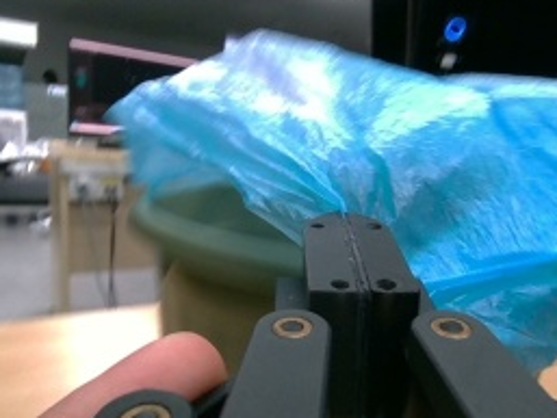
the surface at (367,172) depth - 14.6 cm
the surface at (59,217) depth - 164.6 cm
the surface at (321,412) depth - 5.4 cm
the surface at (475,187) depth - 15.2 cm
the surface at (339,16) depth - 500.7 cm
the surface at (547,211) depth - 14.9 cm
